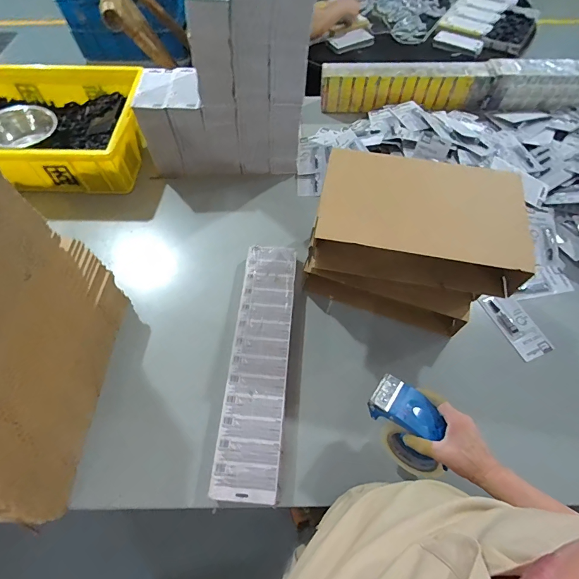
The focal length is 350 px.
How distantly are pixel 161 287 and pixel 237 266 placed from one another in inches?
7.14

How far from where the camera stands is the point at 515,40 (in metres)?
1.209

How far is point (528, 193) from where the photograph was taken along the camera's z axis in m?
0.856

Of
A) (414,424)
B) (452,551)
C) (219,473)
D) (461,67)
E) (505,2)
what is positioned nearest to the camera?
(452,551)

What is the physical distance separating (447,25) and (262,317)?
1.236m

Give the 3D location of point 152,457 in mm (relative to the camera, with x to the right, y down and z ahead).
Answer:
(-246, 301, 633)

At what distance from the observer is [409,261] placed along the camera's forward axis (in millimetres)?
568

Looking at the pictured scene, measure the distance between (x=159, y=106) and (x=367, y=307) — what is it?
65.5cm

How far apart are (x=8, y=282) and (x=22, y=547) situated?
1151 millimetres

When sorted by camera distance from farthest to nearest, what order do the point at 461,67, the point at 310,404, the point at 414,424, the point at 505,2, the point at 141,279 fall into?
the point at 505,2 > the point at 461,67 > the point at 141,279 > the point at 310,404 > the point at 414,424

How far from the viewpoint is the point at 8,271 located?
555 mm

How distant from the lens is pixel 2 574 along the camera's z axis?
3.596ft

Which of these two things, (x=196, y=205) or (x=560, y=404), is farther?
(x=196, y=205)

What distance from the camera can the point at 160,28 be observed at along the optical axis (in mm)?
1316

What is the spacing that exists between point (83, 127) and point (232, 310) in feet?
2.387

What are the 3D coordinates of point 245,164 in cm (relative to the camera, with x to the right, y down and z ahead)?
(-11.7, -33.3, 93.6)

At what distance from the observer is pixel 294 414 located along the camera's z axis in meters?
0.676

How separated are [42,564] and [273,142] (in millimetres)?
1539

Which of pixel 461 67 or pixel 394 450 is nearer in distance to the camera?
pixel 394 450

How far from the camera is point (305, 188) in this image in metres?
0.935

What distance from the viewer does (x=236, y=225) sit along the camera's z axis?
86.0 centimetres

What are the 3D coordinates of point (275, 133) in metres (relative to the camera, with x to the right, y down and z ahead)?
(-0.035, -0.385, 0.867)

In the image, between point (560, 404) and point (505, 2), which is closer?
point (560, 404)
